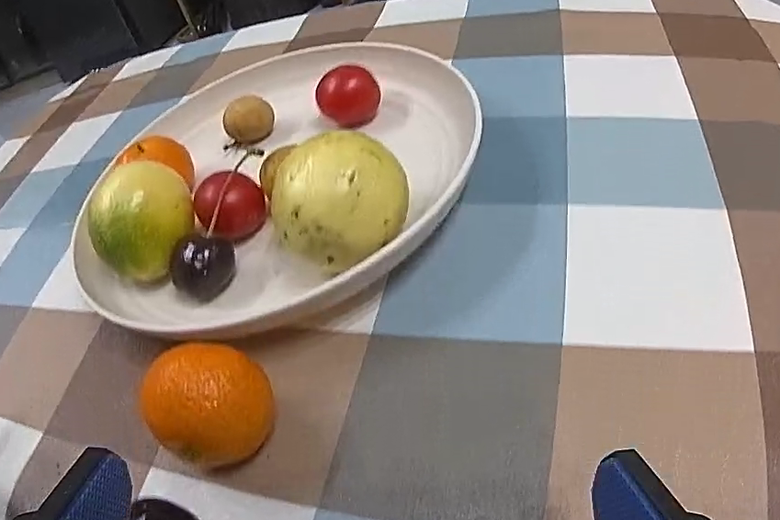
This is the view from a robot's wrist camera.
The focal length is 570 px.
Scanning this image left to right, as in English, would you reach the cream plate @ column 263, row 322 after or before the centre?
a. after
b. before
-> b.
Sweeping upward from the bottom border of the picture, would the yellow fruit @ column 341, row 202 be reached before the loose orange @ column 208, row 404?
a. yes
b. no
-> b.
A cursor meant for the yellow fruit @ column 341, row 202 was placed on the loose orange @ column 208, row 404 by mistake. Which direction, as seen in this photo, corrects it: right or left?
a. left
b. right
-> b.
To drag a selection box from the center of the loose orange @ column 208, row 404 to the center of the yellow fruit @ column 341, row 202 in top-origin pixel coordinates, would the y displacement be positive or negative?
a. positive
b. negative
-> b.
